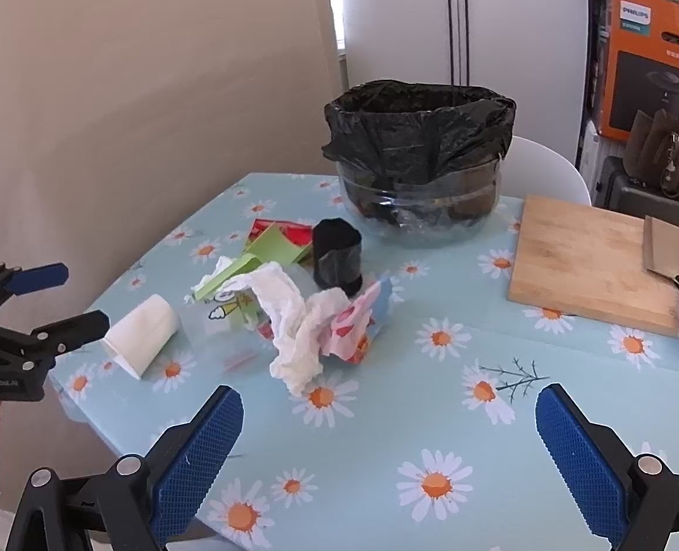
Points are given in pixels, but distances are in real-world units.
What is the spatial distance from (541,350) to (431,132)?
0.254 m

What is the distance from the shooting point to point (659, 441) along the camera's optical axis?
0.205 meters

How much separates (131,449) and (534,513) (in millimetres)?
380

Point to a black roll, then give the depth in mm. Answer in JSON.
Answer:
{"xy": [337, 261], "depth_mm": 399}

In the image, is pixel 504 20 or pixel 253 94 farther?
pixel 504 20

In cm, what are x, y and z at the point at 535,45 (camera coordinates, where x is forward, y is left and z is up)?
(100.9, -69.4, 87.8)

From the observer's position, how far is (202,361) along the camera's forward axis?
0.385m

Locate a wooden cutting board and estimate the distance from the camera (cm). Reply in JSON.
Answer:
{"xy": [587, 261], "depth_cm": 38.2}

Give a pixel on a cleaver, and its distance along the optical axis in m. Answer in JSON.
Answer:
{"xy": [672, 267], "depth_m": 0.332}

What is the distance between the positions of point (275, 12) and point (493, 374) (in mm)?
989

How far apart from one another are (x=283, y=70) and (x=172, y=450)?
1.013 meters

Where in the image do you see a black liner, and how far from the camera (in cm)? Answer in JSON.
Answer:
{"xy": [418, 149], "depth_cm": 37.0}

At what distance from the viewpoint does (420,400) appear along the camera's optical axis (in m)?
0.307

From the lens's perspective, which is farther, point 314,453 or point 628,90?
point 628,90

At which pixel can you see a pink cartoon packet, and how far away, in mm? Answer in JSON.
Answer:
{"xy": [353, 323], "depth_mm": 315}

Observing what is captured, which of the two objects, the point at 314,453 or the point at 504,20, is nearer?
the point at 314,453

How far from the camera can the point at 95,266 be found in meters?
0.542

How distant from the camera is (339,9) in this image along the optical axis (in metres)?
1.252

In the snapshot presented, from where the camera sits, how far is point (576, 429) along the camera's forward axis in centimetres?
7.3

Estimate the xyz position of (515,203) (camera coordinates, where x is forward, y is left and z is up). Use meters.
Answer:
(0.543, -0.288, 0.123)

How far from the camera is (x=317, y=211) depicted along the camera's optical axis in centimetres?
60.7

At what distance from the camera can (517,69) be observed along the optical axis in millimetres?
1106

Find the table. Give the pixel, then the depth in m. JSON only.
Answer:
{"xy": [433, 426], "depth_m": 0.284}
